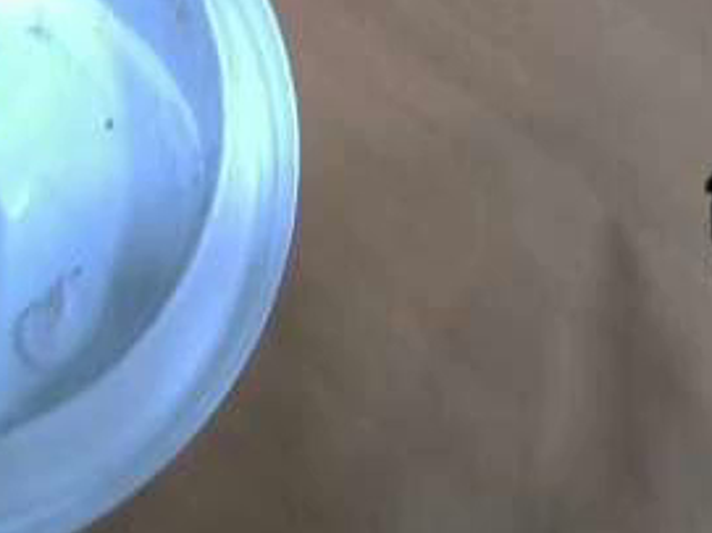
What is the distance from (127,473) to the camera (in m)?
0.127

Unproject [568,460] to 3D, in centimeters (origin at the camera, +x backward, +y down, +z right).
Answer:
(-14.4, 2.3, 3.4)

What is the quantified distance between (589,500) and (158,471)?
0.069 m

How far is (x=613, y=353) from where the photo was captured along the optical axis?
150 millimetres

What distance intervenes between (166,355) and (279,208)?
0.026 m

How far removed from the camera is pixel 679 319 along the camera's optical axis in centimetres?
15.3

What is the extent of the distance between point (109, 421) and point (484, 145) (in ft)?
0.252

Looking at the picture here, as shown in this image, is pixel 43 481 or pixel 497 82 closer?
pixel 43 481

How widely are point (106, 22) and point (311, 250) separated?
0.048 meters

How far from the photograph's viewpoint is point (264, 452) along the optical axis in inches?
5.45

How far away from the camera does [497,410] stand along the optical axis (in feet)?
0.476

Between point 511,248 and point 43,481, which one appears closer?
point 43,481

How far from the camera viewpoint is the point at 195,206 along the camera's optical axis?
141 millimetres

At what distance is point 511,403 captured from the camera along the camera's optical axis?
5.74 inches

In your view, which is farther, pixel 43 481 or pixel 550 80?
pixel 550 80

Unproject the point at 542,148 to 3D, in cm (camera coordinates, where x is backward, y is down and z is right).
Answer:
(-16.0, -1.7, 3.3)

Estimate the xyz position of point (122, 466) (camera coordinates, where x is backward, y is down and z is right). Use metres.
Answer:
(-0.127, 0.023, -0.036)

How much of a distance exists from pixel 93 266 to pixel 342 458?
4.7cm

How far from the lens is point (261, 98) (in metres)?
0.141

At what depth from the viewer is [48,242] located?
5.34 inches

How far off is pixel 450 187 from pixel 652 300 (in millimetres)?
37
